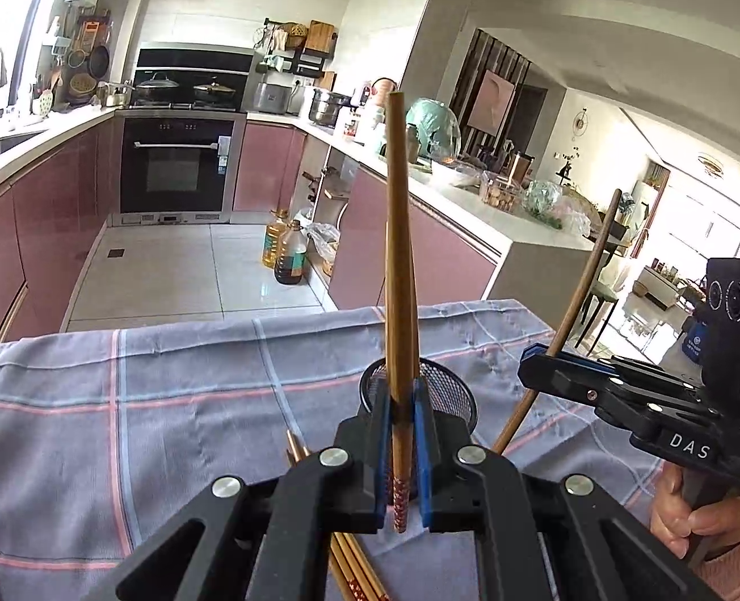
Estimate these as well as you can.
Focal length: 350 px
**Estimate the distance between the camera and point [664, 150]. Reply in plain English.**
In camera coordinates, point [664, 150] has a depth of 13.6 feet.

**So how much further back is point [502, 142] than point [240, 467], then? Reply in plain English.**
How much farther point [502, 142] is than point [240, 467] from the camera: 11.5 feet.

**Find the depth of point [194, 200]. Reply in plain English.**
The photo places point [194, 200] at a depth of 7.0 feet.

